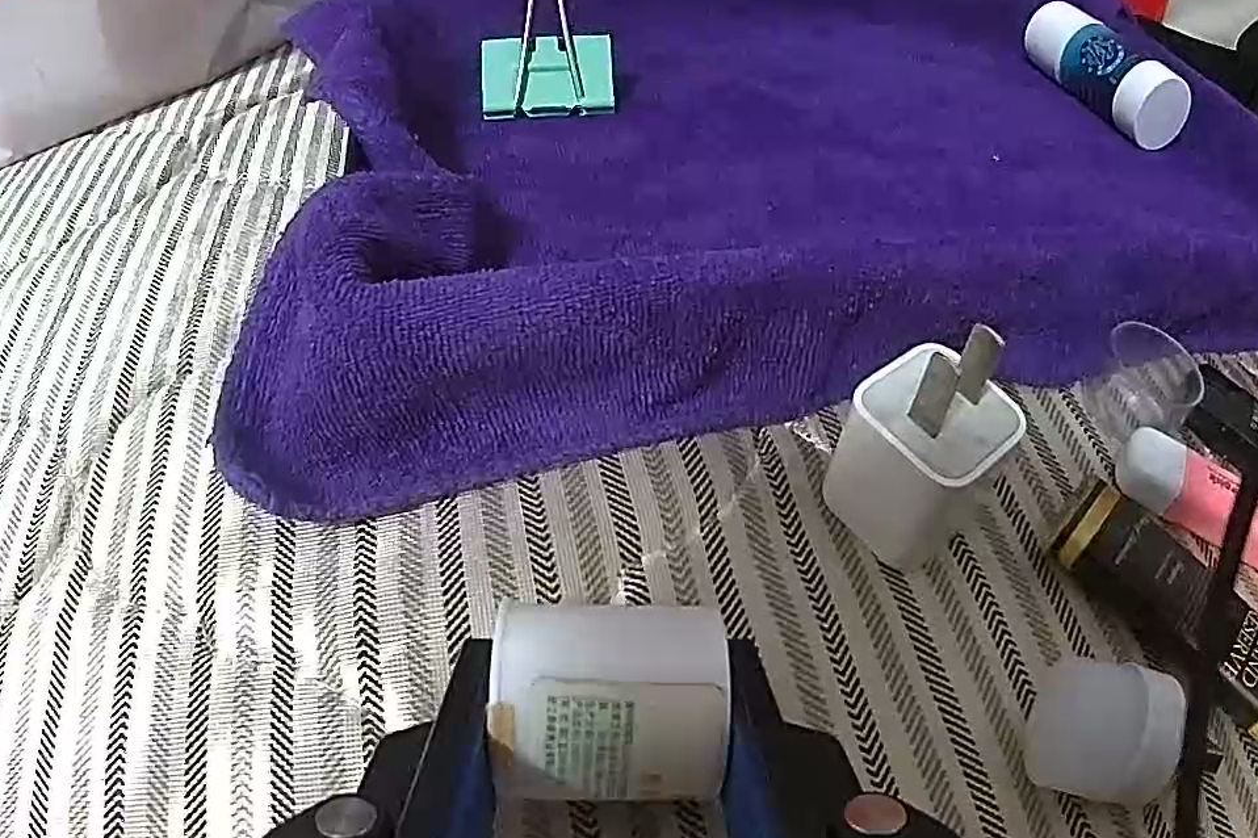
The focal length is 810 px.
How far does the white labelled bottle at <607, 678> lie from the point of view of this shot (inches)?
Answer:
4.0
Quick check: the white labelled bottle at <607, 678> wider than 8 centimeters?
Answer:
no
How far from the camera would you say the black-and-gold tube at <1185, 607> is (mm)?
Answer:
123
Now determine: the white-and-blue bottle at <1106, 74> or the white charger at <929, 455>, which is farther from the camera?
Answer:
white-and-blue bottle
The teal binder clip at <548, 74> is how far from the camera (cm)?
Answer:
23.1
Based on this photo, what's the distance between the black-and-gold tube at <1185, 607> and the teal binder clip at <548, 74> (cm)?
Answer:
22.4
